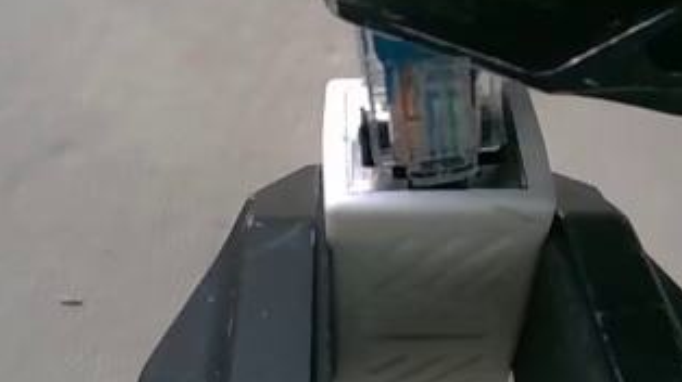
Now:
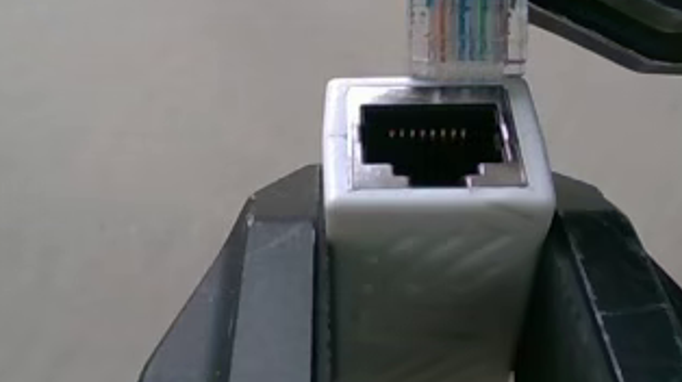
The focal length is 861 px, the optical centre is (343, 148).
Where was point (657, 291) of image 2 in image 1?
on the gripper
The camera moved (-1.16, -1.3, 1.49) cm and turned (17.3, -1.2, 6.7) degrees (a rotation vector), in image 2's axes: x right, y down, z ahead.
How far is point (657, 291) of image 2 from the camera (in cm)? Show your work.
Same point in image 1: it moves with the camera, so can't triangulate
Estimated depth ≈ 6.8 cm
